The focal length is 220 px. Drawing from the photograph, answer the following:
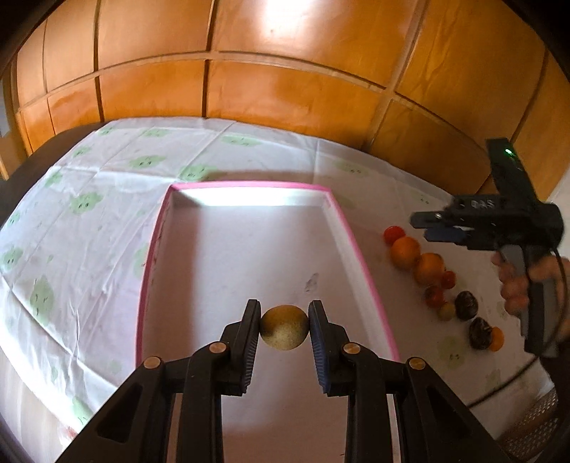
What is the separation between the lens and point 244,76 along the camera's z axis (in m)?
0.343

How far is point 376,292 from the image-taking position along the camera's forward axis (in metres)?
0.175

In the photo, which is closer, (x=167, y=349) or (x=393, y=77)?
(x=167, y=349)

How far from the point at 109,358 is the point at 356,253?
0.796ft

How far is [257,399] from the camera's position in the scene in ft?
0.432

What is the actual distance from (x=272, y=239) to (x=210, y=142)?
23.1 cm

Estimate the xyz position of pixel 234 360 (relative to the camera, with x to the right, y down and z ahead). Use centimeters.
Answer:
(-1.8, 4.1, 7.2)

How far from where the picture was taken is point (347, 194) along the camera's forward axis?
309mm

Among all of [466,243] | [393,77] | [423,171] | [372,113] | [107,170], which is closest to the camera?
[466,243]

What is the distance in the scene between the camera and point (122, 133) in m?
0.337

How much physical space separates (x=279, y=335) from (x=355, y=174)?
0.332m

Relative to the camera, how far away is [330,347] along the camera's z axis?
0.257 feet

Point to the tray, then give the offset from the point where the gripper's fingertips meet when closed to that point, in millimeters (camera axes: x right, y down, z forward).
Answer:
(285, 249), offset (2, -34, 89)

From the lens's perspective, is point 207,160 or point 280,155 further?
point 280,155

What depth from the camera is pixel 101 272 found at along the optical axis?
0.539 feet

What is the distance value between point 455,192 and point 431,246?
0.332 metres

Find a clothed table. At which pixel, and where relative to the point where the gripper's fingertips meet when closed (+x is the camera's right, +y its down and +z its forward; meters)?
[107,199], offset (-0.239, -0.100, 0.090)

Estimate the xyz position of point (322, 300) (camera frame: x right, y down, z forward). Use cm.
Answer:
(3.6, 4.7, 19.3)

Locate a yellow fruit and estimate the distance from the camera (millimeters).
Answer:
[285, 326], 102 millimeters

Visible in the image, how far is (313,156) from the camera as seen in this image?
36.0 centimetres
